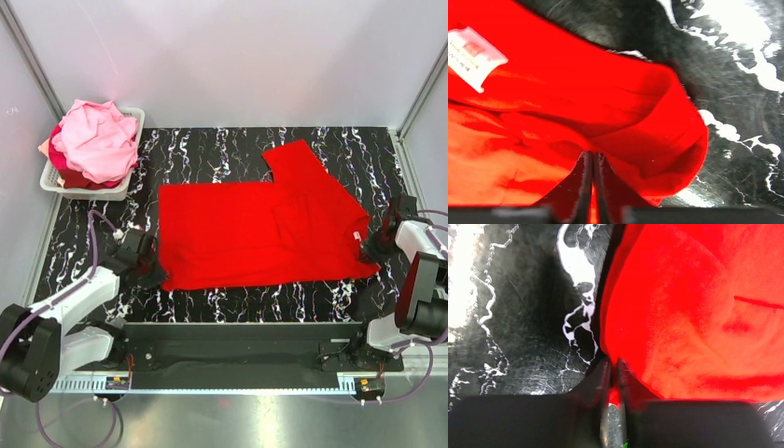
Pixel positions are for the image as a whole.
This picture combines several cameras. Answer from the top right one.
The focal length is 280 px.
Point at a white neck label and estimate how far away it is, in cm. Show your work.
Location: (469, 57)
Endpoints: (454, 71), (483, 38)
Size in pixels = sqrt((483 - 454)^2 + (71 - 38)^2) = 44 px
Physical size: about 2.1 cm
Depth = focal length * physical size / size in pixels = 280 * 2.1 / 44 = 13.4 cm
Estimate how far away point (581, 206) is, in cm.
7.9
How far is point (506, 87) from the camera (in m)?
0.145
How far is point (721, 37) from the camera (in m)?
0.116
